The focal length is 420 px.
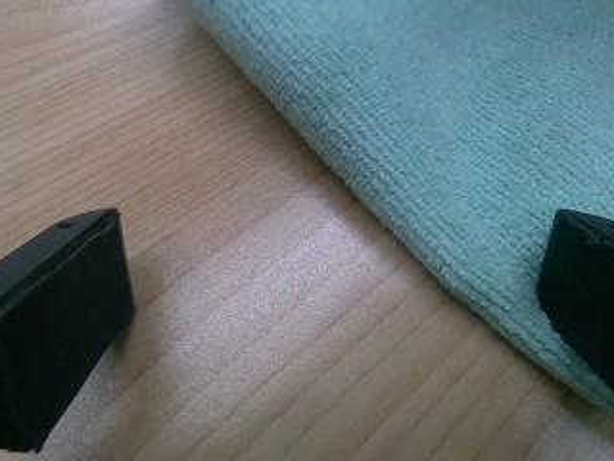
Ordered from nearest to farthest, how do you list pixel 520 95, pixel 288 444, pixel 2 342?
pixel 2 342 → pixel 288 444 → pixel 520 95

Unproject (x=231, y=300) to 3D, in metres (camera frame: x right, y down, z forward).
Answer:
(-0.018, 0.016, 0.096)

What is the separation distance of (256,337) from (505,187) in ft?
0.22

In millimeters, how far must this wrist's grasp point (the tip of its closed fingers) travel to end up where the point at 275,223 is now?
20

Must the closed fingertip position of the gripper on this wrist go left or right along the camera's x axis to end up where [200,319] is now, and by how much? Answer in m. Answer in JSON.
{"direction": "left", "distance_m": 0.034}

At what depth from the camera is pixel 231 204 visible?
0.11m

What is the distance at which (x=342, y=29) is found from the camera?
10.1 centimetres

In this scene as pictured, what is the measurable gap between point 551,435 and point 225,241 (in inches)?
3.29

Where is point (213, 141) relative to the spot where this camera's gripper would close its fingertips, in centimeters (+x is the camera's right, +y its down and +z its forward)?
(-3.5, -2.6, 0.2)

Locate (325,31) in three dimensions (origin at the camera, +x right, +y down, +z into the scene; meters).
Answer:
(0.004, -0.047, 0.098)

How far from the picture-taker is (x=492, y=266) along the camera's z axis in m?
0.09

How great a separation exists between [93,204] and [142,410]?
0.170 feet

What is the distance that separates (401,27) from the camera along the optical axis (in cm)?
11.0

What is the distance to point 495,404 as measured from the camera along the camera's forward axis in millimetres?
89

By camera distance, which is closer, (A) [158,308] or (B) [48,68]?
(A) [158,308]

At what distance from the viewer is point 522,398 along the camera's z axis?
90mm

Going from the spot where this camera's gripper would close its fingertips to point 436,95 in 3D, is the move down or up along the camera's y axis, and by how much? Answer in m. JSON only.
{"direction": "up", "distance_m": 0.036}

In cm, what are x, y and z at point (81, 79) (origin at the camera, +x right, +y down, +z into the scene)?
(-6.6, -4.4, 12.1)

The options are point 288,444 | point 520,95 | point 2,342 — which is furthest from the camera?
point 520,95

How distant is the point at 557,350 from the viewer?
0.266 feet

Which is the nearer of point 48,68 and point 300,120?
point 300,120

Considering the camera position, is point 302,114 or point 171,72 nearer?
point 302,114

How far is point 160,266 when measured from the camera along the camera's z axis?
0.10 m

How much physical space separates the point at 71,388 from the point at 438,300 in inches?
2.94

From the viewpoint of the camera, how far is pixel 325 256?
10.1cm

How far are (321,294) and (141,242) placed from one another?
0.05 m
